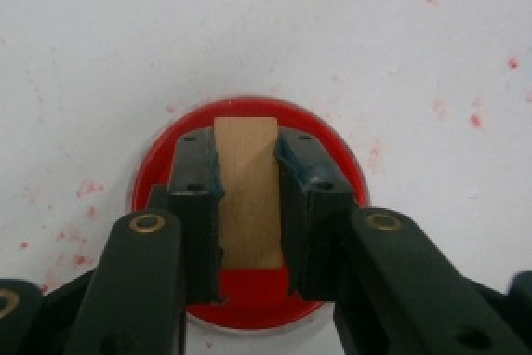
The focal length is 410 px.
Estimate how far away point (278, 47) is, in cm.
15.8
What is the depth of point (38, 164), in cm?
14.7
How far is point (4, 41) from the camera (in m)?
0.16
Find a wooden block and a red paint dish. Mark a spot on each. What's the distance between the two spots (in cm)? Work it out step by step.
Wooden block: pixel (246, 136), depth ≈ 10.6 cm
Red paint dish: pixel (257, 307), depth ≈ 12.5 cm
Difference across the image ≈ 5.1 cm
Depth difference = 12.5 - 10.6 = 1.9 cm
Straight-line distance = √(difference across the image² + depth difference²) = √(5.1² + 1.9²) = 5.4 cm
